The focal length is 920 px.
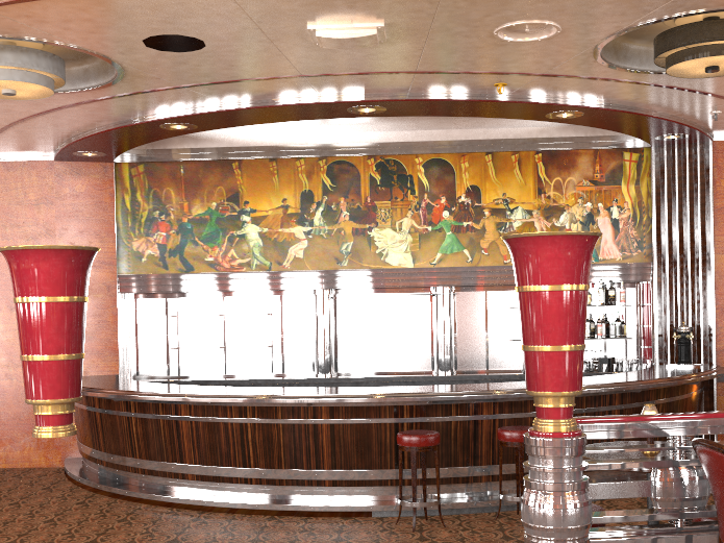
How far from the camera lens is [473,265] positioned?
35.3 feet

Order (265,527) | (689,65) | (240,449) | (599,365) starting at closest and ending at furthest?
1. (689,65)
2. (265,527)
3. (240,449)
4. (599,365)

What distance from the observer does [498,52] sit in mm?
6819

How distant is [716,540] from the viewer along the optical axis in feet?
12.7

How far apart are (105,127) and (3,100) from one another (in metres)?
1.23

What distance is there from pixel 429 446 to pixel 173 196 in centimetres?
520

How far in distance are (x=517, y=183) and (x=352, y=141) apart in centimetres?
197

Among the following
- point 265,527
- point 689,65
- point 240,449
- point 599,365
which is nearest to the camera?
point 689,65

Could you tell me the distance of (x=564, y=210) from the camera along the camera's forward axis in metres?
10.7

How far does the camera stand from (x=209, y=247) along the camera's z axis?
1096cm

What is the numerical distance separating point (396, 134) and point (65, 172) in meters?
3.86

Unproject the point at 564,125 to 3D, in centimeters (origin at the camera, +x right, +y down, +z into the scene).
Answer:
(232, -167, 1065)

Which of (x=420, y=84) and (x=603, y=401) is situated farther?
(x=603, y=401)

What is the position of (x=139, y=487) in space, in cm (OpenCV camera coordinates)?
(-213, 206, 878)

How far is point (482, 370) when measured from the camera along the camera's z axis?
10890 millimetres

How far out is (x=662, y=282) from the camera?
10.5m

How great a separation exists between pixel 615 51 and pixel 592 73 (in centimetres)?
32

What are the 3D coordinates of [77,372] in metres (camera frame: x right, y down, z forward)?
(-1.14, 0.40, 3.70)

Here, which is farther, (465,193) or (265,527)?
(465,193)

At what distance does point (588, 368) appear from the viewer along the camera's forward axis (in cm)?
1047

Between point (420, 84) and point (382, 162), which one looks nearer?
point (420, 84)

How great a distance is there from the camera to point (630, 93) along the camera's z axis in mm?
8193

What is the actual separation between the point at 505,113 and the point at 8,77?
4.30m
